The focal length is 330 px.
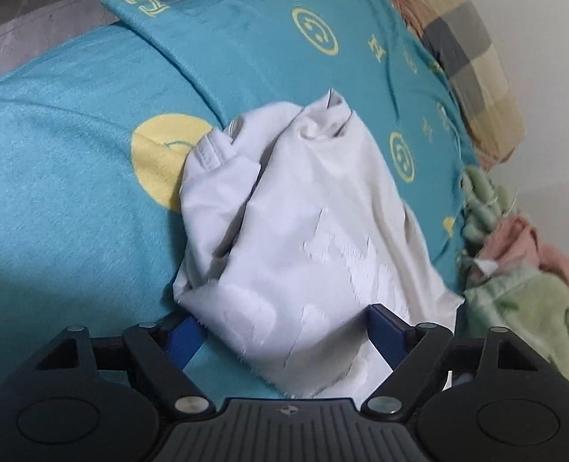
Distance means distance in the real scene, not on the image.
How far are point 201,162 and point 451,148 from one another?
70.8cm

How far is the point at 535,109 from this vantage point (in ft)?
3.179

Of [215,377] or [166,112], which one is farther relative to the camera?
[166,112]

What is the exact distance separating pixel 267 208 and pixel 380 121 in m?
0.310

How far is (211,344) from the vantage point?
6.23 inches

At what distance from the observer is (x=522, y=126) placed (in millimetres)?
952

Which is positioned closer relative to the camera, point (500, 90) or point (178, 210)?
point (178, 210)

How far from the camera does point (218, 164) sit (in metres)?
0.160

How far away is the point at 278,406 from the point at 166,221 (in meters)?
0.121

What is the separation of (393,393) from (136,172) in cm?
14.7

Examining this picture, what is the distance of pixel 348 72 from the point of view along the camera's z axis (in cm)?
36.4

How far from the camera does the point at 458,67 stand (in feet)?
2.587

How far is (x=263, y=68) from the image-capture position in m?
0.250

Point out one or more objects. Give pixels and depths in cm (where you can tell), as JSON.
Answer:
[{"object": "checked pillow", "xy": [472, 69], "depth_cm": 80.0}, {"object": "white garment", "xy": [304, 241]}, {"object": "teal bed cover", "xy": [44, 197], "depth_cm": 11.7}]

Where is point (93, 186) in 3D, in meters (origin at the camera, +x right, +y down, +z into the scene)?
(-0.089, -0.021, 0.135)

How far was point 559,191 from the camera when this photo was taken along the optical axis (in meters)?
1.078

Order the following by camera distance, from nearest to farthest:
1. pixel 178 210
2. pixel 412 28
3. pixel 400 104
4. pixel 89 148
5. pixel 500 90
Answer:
pixel 89 148 → pixel 178 210 → pixel 400 104 → pixel 412 28 → pixel 500 90

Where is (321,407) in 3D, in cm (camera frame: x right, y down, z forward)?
(0.8, 3.6, 6.0)
